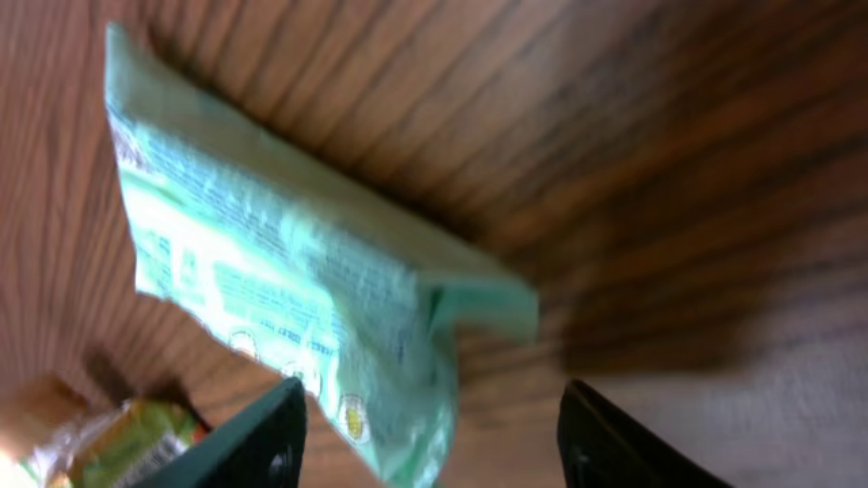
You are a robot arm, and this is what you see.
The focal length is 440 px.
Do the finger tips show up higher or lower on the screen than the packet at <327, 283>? lower
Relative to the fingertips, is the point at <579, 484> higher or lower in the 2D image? lower
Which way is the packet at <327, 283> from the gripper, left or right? left
